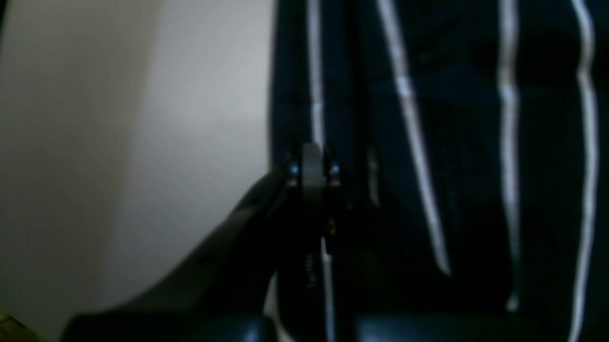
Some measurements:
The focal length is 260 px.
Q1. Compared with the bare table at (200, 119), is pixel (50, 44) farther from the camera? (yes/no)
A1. yes

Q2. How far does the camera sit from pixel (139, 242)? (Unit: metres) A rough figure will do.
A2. 0.19 m

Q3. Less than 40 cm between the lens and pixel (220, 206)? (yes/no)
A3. yes

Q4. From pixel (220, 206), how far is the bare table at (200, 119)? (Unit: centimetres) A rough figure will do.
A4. 5 cm

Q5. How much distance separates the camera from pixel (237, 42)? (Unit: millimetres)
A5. 144 mm

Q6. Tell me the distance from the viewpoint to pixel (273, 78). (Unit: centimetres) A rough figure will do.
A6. 14 cm

